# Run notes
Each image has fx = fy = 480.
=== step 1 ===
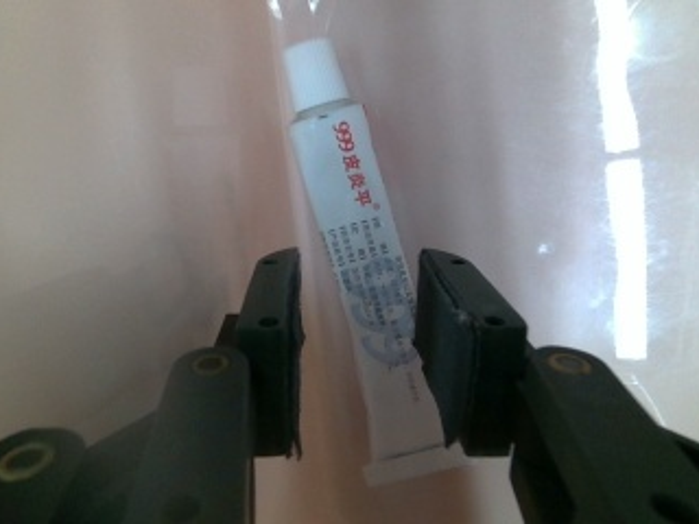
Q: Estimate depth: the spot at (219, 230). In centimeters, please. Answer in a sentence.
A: It's 15.6 cm away.
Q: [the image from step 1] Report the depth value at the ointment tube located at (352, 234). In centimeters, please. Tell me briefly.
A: Maybe 11.9 cm.
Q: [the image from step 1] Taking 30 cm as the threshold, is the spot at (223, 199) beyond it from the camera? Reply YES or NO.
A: NO
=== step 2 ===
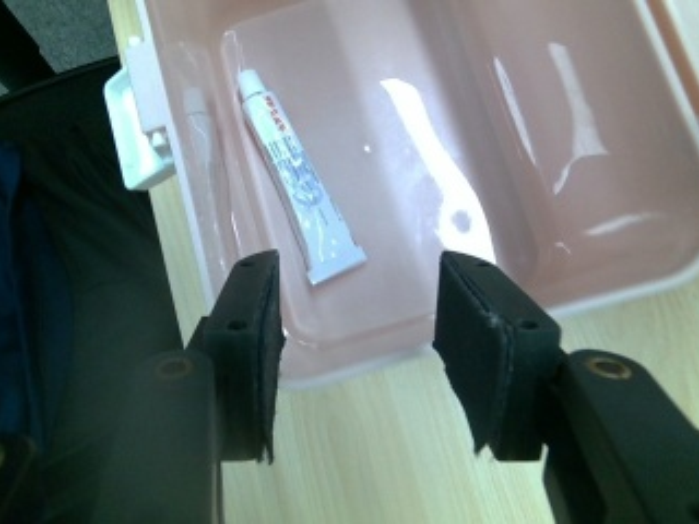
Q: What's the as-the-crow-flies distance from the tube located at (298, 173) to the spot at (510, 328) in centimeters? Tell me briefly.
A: Best guess: 20.4 cm.
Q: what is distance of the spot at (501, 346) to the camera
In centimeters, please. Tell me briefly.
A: About 7.6 cm from the camera.
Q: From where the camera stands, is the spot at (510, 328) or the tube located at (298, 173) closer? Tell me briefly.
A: The spot at (510, 328), it seems.
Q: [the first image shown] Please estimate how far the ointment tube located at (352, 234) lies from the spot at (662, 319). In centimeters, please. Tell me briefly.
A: 8.5 cm
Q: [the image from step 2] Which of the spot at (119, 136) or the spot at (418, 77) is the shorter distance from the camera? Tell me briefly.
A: The spot at (119, 136), by the look of it.
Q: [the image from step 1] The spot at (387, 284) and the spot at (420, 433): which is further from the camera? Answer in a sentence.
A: The spot at (420, 433) is further away.
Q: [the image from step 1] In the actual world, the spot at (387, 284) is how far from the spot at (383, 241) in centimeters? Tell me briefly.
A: Roughly 1.2 cm.
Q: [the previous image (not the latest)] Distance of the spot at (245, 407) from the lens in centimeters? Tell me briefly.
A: 6.2 cm from the camera.
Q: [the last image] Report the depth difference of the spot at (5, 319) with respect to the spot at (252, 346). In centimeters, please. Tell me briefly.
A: 22.3 cm farther.
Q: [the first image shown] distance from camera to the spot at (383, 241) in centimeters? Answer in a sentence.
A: The spot at (383, 241) sits about 11.9 cm away.
